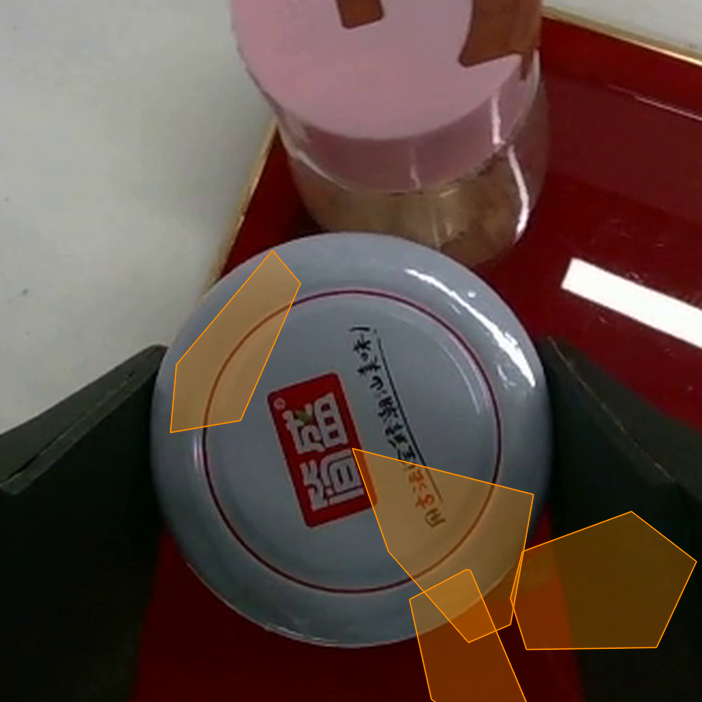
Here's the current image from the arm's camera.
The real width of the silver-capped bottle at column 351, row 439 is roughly 5.8 cm.
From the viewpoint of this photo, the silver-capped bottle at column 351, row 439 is 11.9 cm away.
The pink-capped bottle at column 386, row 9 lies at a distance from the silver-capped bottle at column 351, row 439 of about 6.2 cm.
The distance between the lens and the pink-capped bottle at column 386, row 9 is 12.1 cm.
